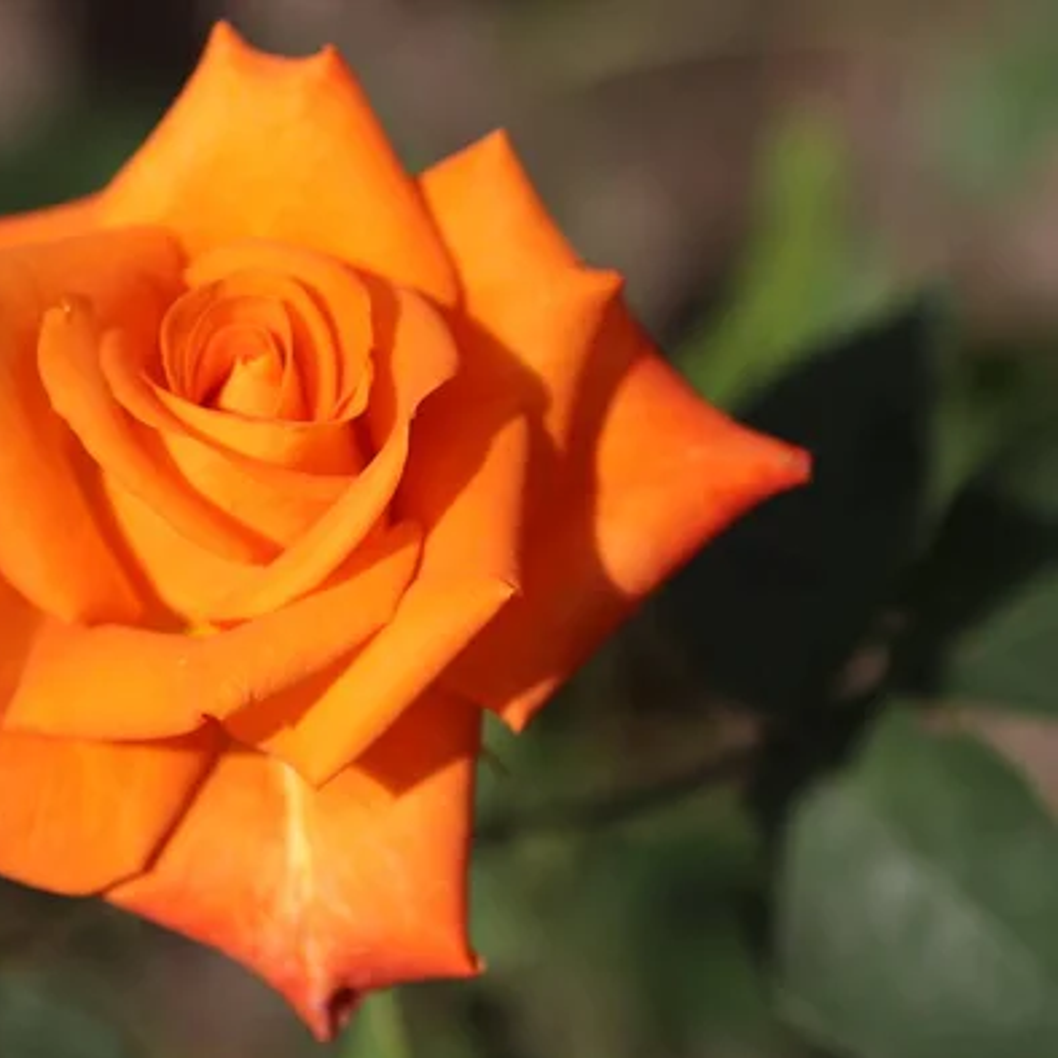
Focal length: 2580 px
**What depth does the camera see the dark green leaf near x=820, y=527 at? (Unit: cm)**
26.9

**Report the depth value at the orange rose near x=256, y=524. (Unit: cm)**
20.7

